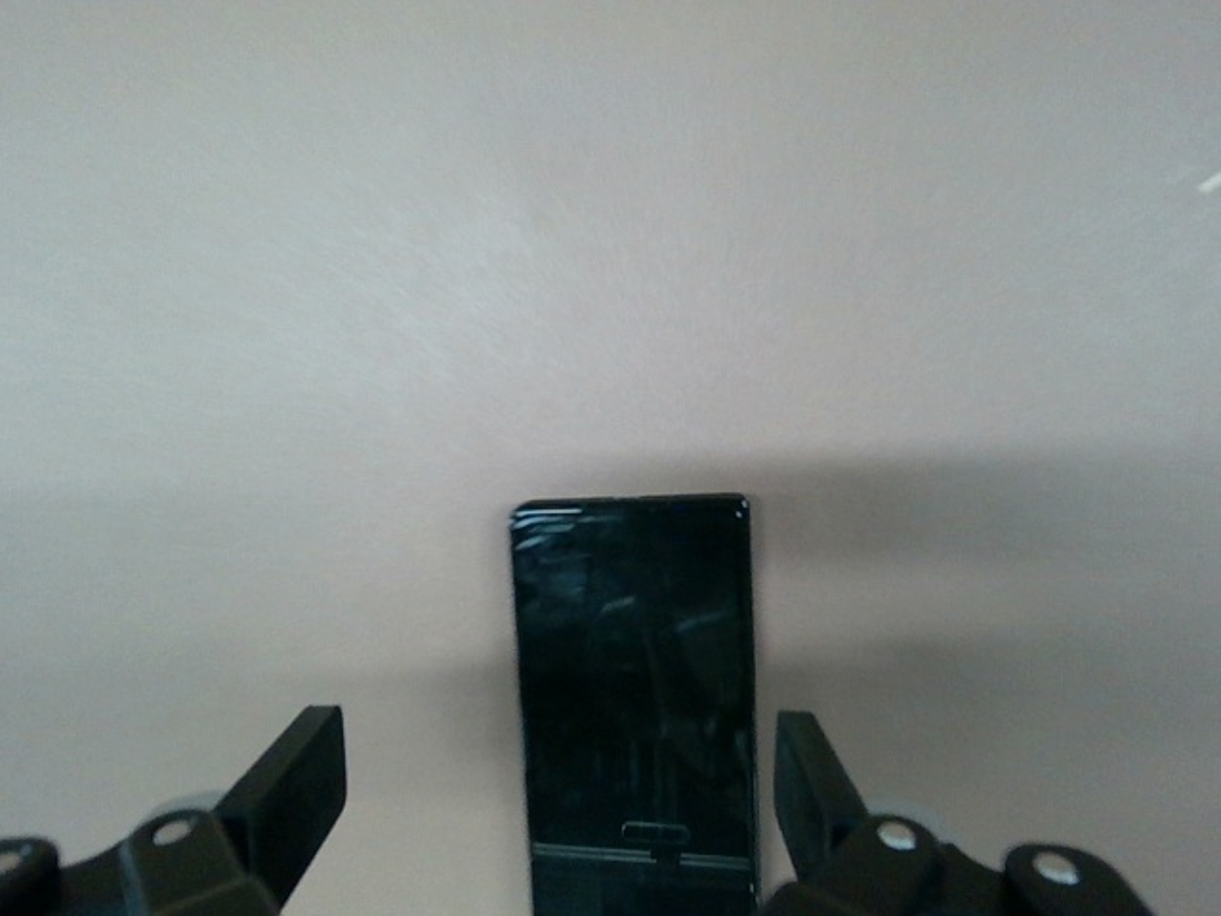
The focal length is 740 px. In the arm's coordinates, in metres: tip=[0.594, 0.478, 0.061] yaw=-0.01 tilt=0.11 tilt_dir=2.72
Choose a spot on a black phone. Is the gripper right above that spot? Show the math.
Black phone: pixel (630, 586)
Where the gripper would land: (594, 653)
Gap right in the picture ≈ 0.011 m
Gap up in the picture ≈ 0.019 m
Picture right, in the arm's axes = (cos(yaw), sin(yaw)) = (cos(-0.01), sin(-0.01)) = (1.000, -0.010)
Picture up, in the arm's axes = (-sin(yaw), cos(yaw)) = (0.010, 1.000)
Move = gap right × picture right + gap up × picture up = 0.011 × (1.000, -0.010) + 0.019 × (0.010, 1.000) = (0.011, 0.019) m
Target = tip + move = (0.594, 0.478) + (0.011, 0.019) = (0.605, 0.497) m
Length of the move = √(0.011² + 0.019²) = 0.022 m
Lined up (within 0.02 m)? 0.022 ≥ 0.02, so no
